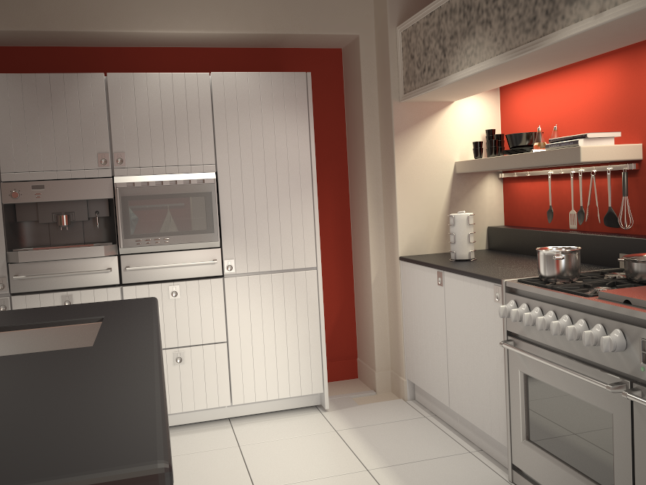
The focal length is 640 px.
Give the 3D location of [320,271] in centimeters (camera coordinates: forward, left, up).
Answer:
(429, 2, -20)

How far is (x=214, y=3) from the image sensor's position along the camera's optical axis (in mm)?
4292

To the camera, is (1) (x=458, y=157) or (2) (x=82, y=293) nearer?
(2) (x=82, y=293)

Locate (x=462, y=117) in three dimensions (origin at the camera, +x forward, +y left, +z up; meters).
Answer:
(4.52, -0.98, 0.88)

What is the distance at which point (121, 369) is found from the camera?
179cm

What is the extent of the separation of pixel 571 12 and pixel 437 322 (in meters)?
1.98

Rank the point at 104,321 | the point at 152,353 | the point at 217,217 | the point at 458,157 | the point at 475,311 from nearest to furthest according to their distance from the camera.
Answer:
the point at 152,353
the point at 104,321
the point at 475,311
the point at 217,217
the point at 458,157

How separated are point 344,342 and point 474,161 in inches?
71.0

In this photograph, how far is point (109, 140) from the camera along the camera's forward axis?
3931 millimetres

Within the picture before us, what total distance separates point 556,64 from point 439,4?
2.78 ft

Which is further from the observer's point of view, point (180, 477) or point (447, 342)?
point (447, 342)

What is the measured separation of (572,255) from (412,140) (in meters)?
1.78

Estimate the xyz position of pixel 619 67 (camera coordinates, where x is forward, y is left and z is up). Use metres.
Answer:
(3.42, -1.59, 0.93)

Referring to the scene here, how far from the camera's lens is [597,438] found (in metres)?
2.58

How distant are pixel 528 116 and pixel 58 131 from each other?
298cm

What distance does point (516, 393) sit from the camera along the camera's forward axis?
3101 mm

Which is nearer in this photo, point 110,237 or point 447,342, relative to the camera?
point 447,342

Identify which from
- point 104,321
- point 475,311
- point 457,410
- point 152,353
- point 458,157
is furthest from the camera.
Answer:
point 458,157

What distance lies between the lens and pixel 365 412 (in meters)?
4.32

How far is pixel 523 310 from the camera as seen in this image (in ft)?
9.60

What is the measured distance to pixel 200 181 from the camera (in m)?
4.05

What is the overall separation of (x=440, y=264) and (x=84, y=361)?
244 cm

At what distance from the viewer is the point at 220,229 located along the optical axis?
422 cm
